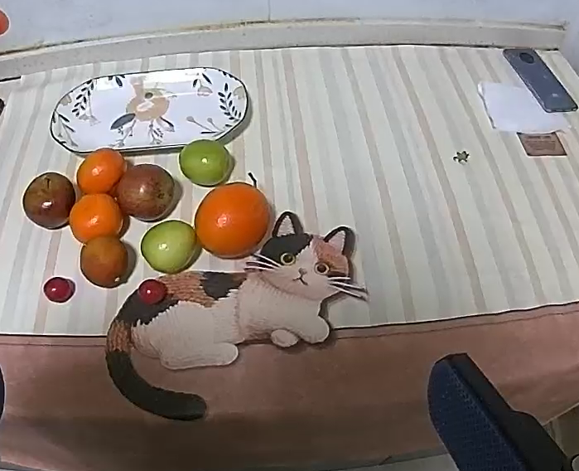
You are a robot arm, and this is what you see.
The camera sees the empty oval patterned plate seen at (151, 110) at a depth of 27.5 inches.
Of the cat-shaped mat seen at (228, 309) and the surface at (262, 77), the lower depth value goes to the cat-shaped mat seen at (228, 309).
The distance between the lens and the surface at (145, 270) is 22.1 inches.
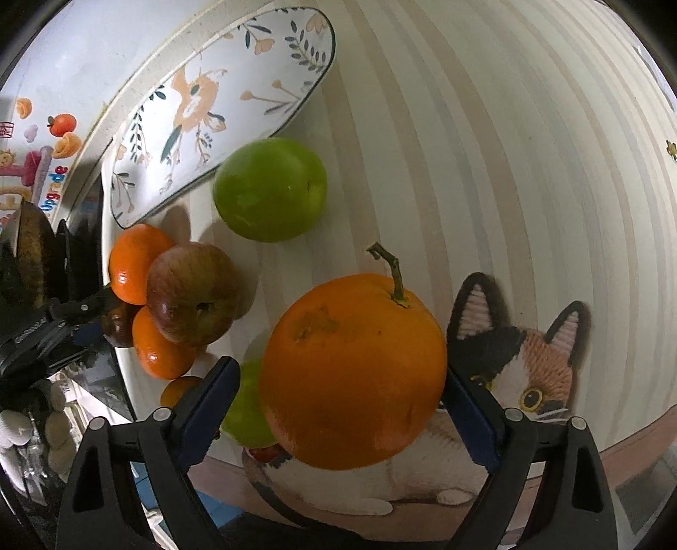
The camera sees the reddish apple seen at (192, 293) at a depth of 5.0 inches.
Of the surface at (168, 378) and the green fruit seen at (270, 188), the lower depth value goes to the green fruit seen at (270, 188).
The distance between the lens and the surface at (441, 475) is 5.3 inches.
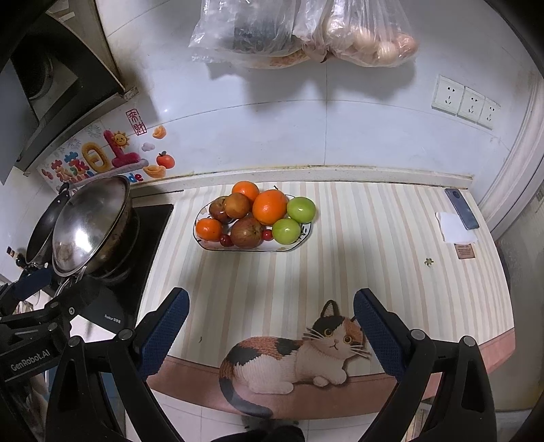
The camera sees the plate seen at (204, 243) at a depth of 18.4 inches.
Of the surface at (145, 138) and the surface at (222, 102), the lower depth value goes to the surface at (222, 102).
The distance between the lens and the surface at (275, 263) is 17.4 inches.
